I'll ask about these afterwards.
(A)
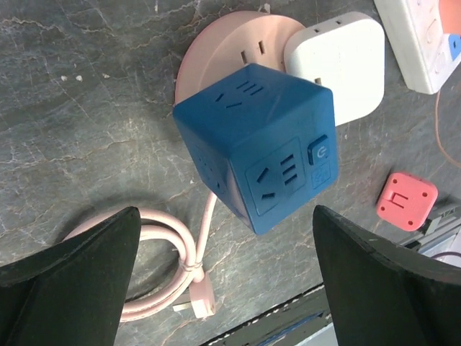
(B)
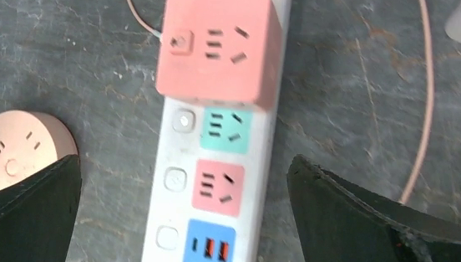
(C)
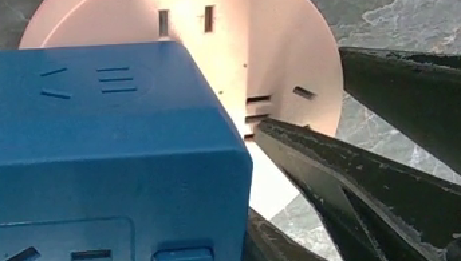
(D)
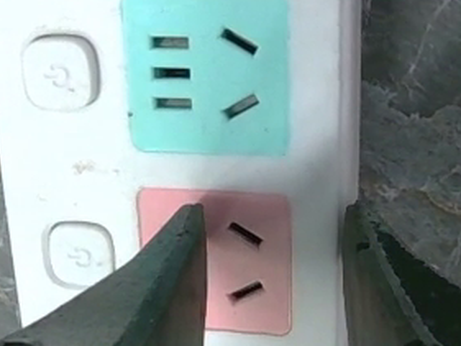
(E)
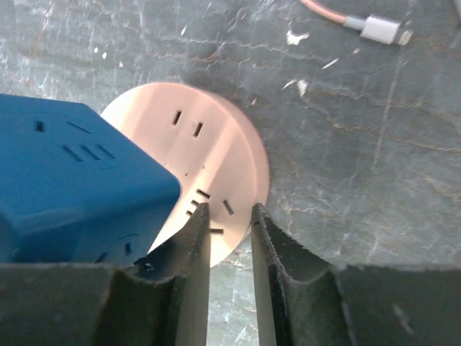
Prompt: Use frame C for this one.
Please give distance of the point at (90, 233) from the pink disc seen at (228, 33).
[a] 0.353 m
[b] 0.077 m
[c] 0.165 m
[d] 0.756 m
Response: b

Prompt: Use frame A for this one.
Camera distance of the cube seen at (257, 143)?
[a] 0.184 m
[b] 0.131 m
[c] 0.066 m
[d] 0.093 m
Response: b

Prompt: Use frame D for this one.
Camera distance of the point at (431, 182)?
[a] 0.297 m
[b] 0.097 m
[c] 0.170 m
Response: c

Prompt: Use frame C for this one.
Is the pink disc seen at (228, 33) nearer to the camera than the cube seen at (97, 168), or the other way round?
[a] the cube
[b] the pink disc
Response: a

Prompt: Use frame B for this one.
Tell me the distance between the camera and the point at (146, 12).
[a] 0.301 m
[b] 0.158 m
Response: a

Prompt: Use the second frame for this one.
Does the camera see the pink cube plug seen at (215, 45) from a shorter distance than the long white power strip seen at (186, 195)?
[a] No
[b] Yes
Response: b

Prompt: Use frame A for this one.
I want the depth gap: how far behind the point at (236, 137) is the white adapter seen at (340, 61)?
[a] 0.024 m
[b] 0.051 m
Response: b

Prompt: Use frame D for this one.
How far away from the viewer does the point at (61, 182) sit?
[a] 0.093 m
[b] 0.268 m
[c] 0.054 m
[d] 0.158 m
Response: d

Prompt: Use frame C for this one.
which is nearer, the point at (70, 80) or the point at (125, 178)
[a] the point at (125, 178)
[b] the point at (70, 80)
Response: a

